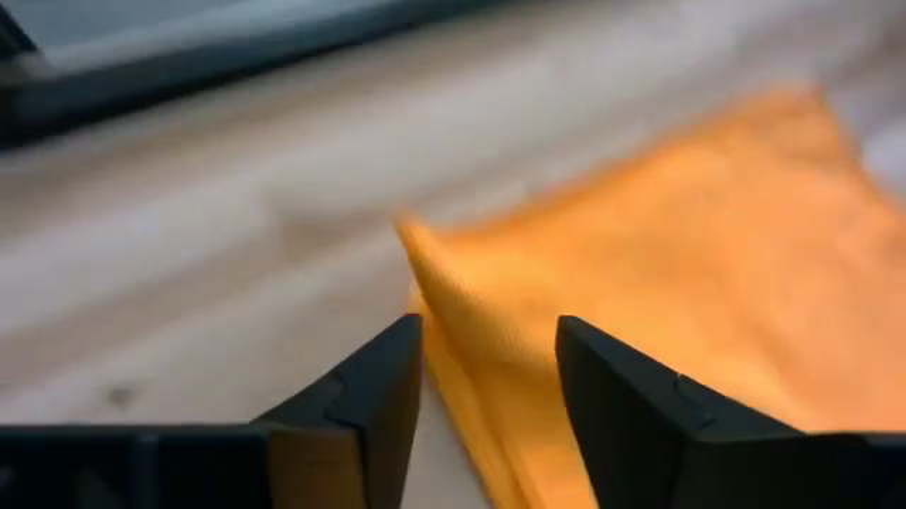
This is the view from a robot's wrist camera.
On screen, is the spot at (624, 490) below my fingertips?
Yes

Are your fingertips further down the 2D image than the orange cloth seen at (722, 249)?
Yes

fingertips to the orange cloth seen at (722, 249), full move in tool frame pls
Right: 0.136m; down: 0.026m; forward: 0.142m

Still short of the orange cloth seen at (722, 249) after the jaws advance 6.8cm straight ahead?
Yes

